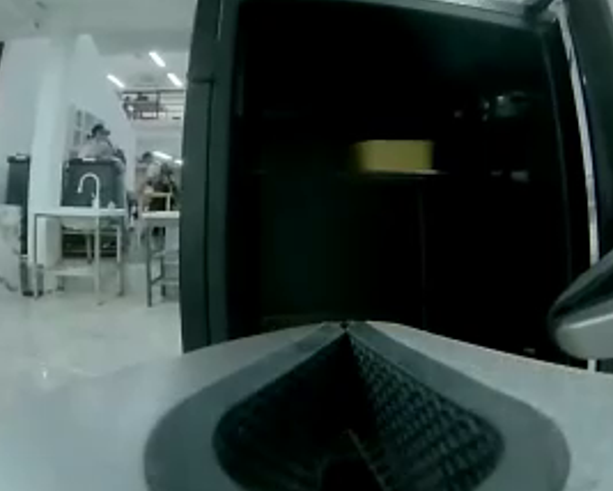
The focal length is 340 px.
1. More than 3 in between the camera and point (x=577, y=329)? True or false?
true
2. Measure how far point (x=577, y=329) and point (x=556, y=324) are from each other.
0.5 in
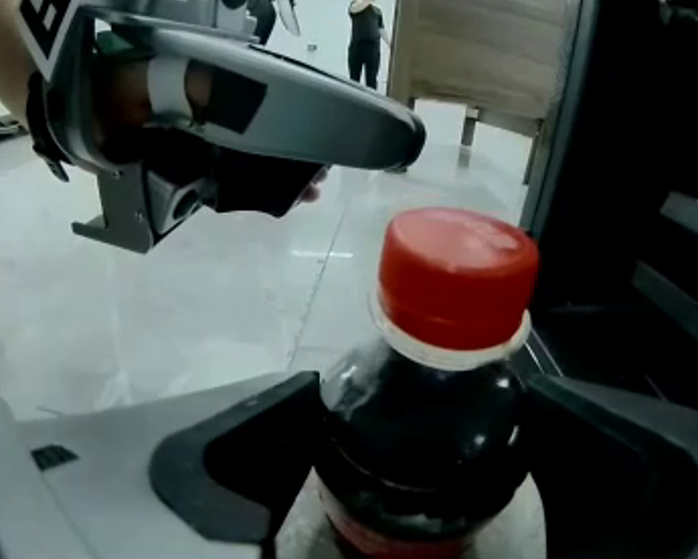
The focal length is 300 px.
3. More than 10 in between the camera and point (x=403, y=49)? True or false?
true
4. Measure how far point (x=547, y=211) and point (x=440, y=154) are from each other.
40.2 in
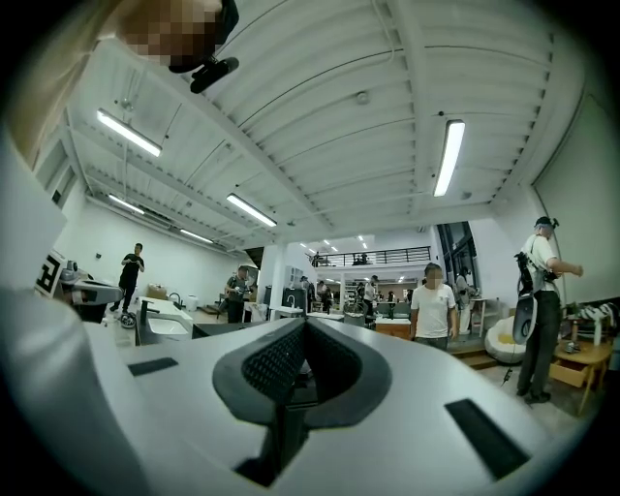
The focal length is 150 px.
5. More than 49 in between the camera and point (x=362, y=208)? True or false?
true
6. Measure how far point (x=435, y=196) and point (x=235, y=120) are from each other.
115.1 in
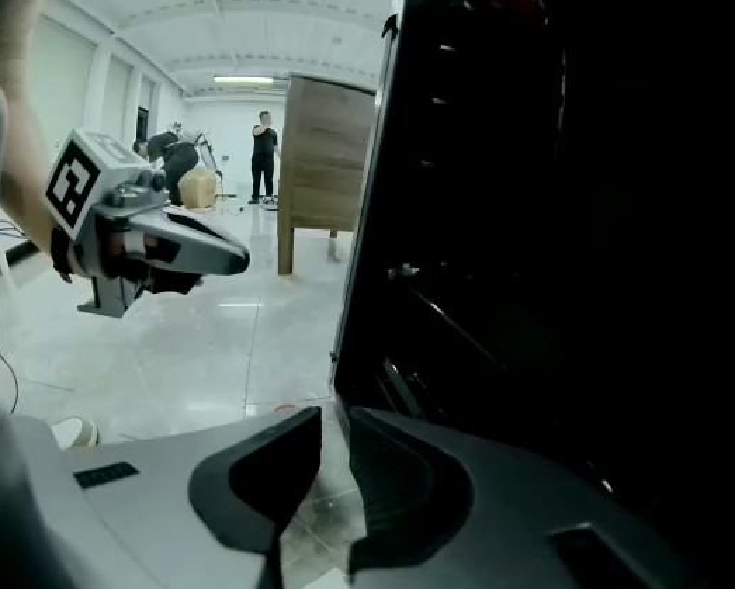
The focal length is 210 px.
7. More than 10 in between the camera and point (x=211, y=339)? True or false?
true
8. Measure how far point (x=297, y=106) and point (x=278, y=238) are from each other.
19.8 in
